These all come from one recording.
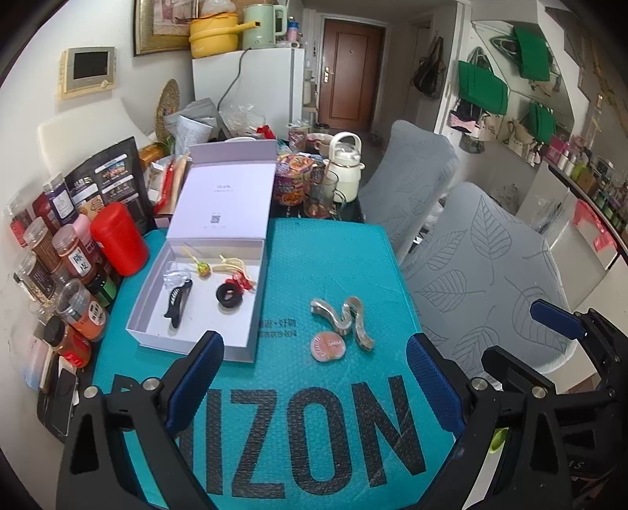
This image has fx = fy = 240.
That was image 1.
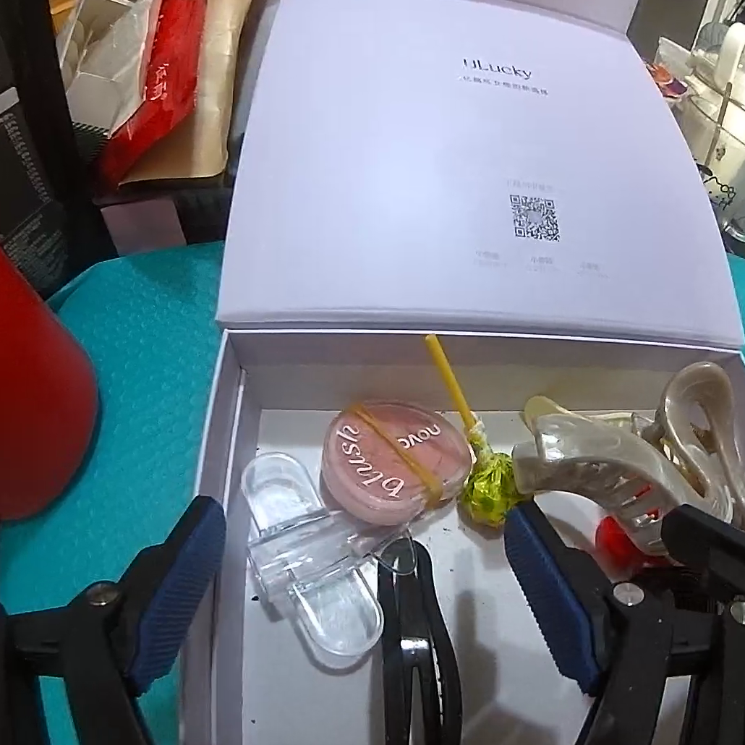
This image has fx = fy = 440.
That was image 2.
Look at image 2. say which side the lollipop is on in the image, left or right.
right

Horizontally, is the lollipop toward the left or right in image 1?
left

